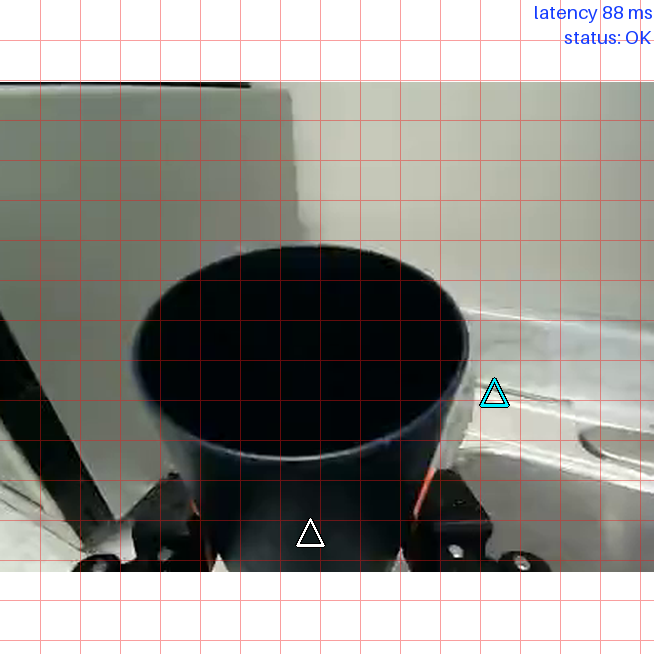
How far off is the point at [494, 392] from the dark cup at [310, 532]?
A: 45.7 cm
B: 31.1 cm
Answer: A
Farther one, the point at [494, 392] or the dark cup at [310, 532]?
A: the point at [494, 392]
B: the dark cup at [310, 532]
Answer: A
